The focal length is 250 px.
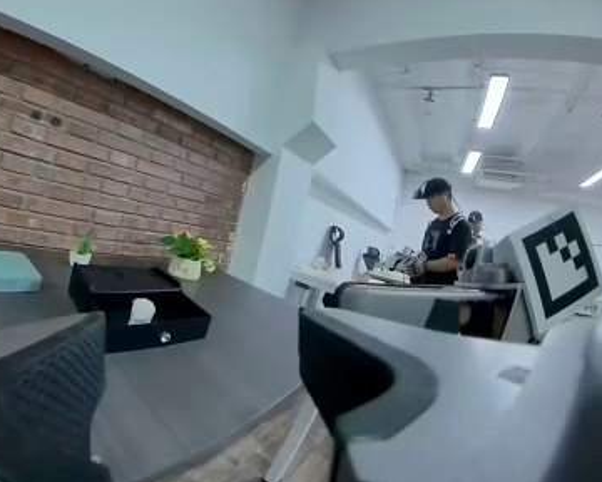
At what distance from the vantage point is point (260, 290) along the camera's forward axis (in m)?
1.049

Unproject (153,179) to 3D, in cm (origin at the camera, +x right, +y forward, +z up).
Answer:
(-59.4, 88.3, 24.0)

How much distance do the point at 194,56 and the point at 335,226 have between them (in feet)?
7.666

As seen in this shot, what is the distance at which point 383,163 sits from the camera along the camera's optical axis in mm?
4177

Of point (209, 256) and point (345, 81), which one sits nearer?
point (209, 256)

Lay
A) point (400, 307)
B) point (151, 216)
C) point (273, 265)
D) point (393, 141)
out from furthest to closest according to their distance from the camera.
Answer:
point (393, 141) → point (273, 265) → point (151, 216) → point (400, 307)

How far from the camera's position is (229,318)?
0.674m

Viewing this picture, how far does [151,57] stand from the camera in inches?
24.05

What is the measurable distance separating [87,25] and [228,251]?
1273mm

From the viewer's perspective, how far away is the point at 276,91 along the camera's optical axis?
1306mm

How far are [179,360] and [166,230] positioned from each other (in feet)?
2.475

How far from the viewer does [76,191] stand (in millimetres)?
612

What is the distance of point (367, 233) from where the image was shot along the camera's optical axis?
14.586 feet

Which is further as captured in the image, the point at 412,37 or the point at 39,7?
the point at 412,37

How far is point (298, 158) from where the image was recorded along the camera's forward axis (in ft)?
4.998

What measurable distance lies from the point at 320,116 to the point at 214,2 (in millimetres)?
809

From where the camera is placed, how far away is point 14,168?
16.06 inches

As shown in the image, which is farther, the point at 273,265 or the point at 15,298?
the point at 273,265

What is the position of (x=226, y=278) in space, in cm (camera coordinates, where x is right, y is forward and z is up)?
(-31.2, 107.1, -17.0)

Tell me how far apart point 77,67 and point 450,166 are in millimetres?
6864

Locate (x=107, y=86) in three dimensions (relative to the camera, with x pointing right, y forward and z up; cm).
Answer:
(-65.1, 59.7, 54.1)

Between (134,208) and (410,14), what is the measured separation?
1.795 metres

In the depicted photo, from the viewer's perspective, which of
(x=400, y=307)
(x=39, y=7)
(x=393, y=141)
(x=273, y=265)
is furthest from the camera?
(x=393, y=141)
